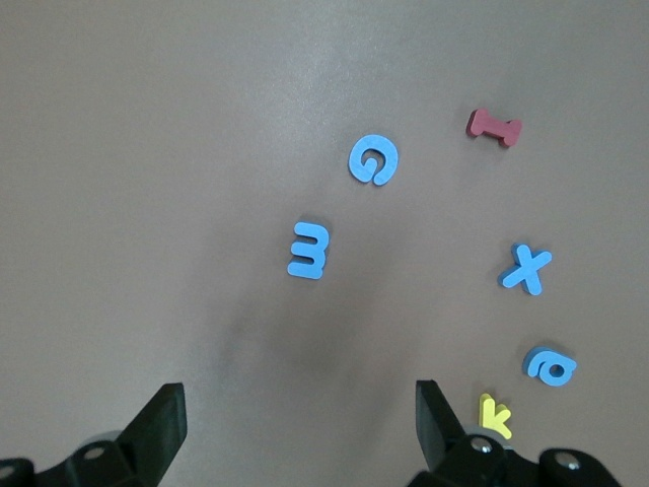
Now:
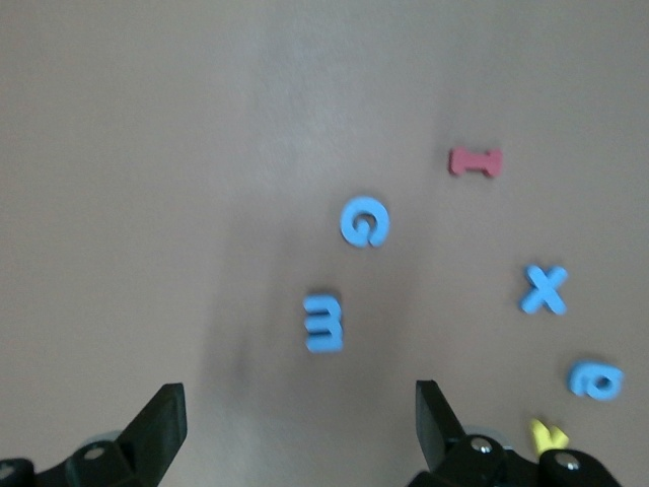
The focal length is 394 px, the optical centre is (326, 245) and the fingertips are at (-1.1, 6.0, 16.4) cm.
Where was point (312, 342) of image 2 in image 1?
[293, 265]
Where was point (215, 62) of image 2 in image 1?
out of view
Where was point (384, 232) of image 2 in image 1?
[390, 174]
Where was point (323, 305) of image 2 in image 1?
[313, 232]
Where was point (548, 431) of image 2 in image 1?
[495, 407]
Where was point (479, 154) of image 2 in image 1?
[500, 121]
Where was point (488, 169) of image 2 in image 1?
[504, 139]
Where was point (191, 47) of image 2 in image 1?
out of view
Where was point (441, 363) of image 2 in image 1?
[412, 320]
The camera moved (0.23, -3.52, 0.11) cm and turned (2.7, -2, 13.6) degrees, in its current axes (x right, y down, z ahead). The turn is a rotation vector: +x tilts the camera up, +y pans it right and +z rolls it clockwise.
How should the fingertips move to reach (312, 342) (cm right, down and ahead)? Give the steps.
In image 1: (293, 265)
Lens distortion: small
With the camera's turn undone = (293, 265) rotated by (-2.7, 2, -13.6) degrees = (314, 289)
Disparity in y = 289 - 342 = -53 px
Pixels from centre = 289 - 245 = 44 px
Depth = (focal length * move down - pixels from centre * move ahead) / disparity = (394 * (-3.52) - 44 * 0.11) / (-53) = (-1386.88 - 4.84) / (-53) = -1391.72 / (-53) = 26.3 cm
Right of the camera = (x - centre x) * depth / focal length = (312 - 326) * 26.3 / 394 = -0.9 cm
Down from the camera = (y - centre y) * depth / focal length = (342 - 245) * 26.3 / 394 = 6.5 cm
Offset = (right, down, depth) - fingertips = (-0.9, 6.5, 26.3) - (-1.1, 6.0, 16.4) = (0.2, 0.5, 9.9) cm
Between the fingers? no
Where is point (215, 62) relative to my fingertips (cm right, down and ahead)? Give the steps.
In image 1: out of view, so can't triangulate
Depth: about 24.6 cm
Right of the camera = (x - centre x) * depth / focal length = (215 - 326) * 24.6 / 394 = -6.9 cm
Down from the camera = (y - centre y) * depth / focal length = (62 - 245) * 24.6 / 394 = -11.4 cm
Offset = (right, down, depth) - fingertips = (-6.9, -11.4, 24.6) - (-1.1, 6.0, 16.4) = (-5.8, -17.4, 8.2) cm
Between the fingers? no
